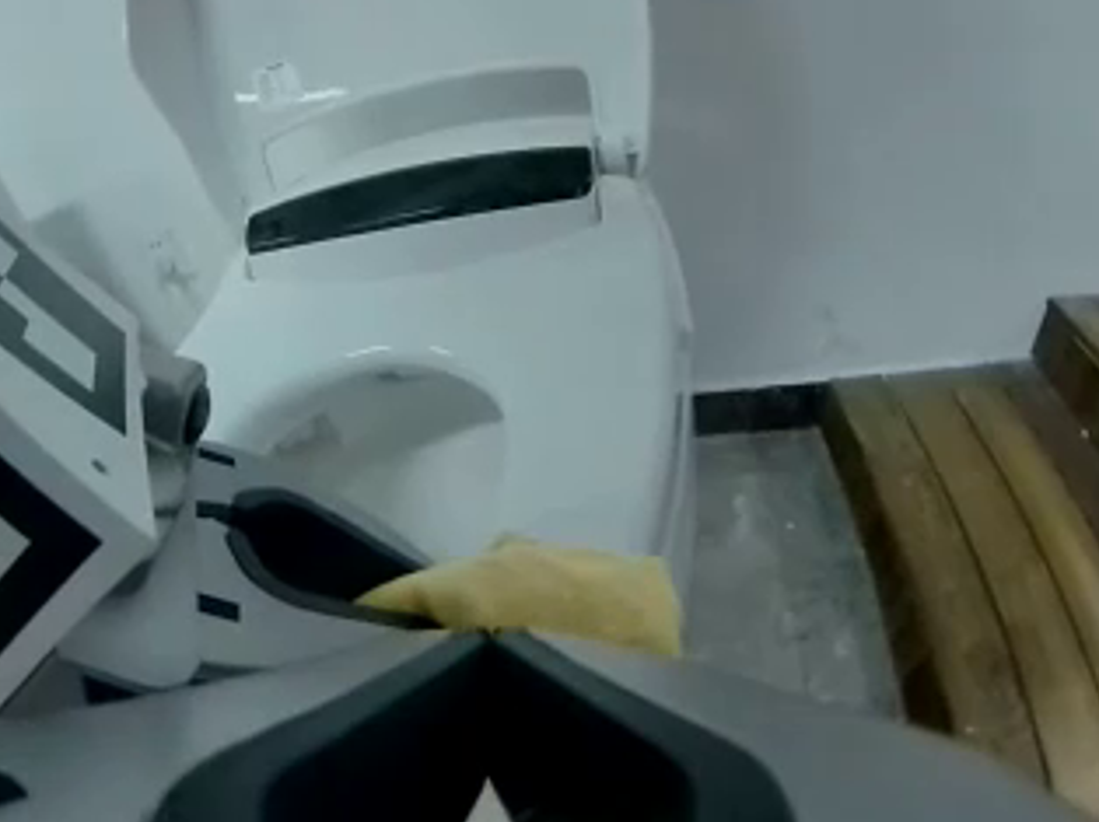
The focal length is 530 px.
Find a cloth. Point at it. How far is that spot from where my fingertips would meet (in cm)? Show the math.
Where the fingertips would meet: pixel (456, 625), depth ≈ 10.7 cm
Cloth: pixel (526, 585), depth ≈ 15.6 cm
Forward = object depth - fingertip depth = 15.6 - 10.7 = 4.9 cm
Right of the fingertips ≈ 1.8 cm
Down from the fingertips ≈ 1.2 cm
Total distance = sqrt(forward^2 + right^2 + down^2) = sqrt(4.9^2 + 1.8^2 + 1.2^2) = 5.4 cm
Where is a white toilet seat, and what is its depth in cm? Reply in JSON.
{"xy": [565, 330], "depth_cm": 30.8}
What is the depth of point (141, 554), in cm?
7.4
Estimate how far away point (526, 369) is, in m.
0.306
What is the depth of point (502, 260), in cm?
36.5
